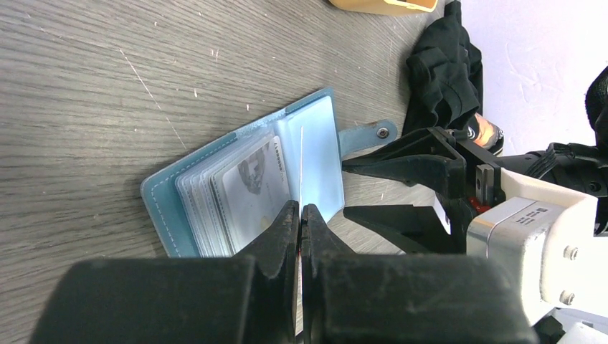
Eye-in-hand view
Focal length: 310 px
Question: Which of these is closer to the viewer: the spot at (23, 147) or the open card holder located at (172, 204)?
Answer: the spot at (23, 147)

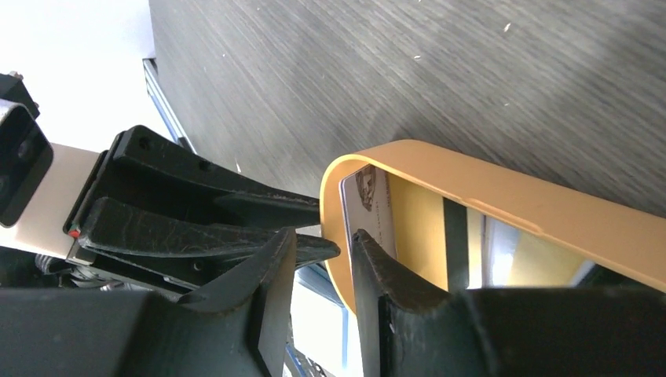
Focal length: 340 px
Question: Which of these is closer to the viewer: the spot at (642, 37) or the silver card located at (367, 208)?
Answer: the spot at (642, 37)

